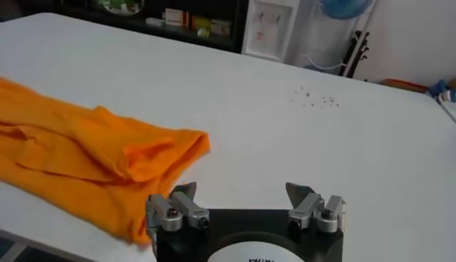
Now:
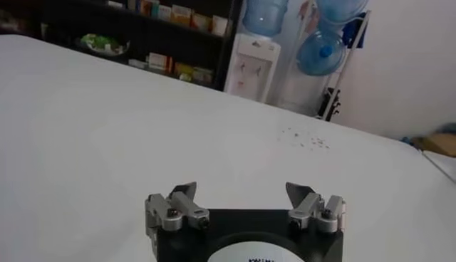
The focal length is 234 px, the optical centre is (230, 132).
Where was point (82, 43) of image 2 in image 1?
[99, 5]
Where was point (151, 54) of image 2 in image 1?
[167, 10]
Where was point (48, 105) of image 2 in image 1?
[89, 85]
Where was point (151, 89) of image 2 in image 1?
[171, 58]
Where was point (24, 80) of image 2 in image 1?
[64, 62]
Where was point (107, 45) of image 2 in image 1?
[123, 5]
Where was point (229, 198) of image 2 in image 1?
[243, 158]
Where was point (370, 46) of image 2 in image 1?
out of view
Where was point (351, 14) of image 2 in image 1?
out of view
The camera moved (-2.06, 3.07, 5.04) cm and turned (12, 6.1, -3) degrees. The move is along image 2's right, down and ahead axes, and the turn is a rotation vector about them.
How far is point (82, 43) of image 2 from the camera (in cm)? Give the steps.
Same point in image 1: (99, 5)
Lens distortion: small
Corrected for the turn = (99, 5) rotated by (-12, -6.1, 3) degrees = (84, 50)
Parallax in y = 50 - 43 = 7 px, too small to triangulate
Depth by eye ≈ 174.6 cm
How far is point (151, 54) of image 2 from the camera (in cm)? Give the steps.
Same point in image 1: (167, 10)
Lens distortion: small
Corrected for the turn = (167, 10) rotated by (-12, -6.1, 3) degrees = (151, 61)
Parallax in y = 61 - 54 = 7 px, too small to triangulate
Depth by eye ≈ 182.8 cm
